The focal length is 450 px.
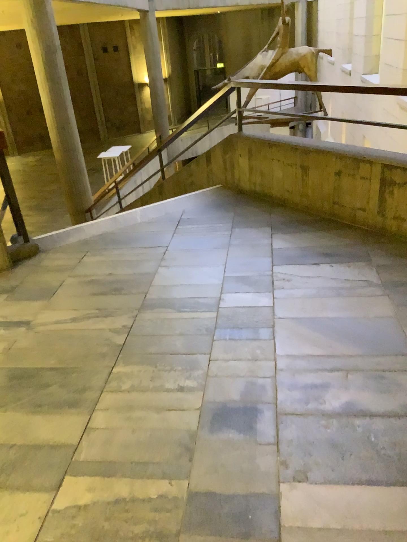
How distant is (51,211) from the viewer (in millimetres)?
3789

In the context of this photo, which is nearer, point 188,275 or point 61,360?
point 61,360

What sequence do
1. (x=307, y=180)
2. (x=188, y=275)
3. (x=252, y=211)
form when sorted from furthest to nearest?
(x=252, y=211) > (x=307, y=180) > (x=188, y=275)

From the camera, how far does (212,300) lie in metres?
2.59

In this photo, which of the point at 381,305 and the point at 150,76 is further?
the point at 150,76

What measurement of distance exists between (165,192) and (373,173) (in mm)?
2104

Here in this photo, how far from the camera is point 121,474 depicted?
5.22 feet

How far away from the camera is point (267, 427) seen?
1716mm

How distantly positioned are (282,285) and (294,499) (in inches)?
54.3

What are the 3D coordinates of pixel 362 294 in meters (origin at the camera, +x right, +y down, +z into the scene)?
(0.88, 0.16, 2.47)

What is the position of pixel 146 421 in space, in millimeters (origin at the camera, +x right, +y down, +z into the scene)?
(-225, 627, 1806)

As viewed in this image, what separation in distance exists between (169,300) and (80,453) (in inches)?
43.2

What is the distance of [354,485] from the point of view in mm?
1471

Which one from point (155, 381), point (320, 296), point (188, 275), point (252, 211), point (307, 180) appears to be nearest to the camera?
point (155, 381)

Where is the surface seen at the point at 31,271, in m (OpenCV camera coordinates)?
(-1.21, 0.04, 3.20)

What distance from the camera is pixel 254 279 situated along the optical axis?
2.76 metres

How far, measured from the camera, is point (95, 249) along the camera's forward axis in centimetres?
341

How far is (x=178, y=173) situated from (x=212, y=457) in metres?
3.73

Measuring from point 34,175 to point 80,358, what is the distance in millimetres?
1813

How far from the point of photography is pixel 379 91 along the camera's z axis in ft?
9.66

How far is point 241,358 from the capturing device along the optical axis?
6.92 ft

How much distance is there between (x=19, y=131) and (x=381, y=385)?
9.06ft

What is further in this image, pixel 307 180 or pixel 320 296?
pixel 307 180
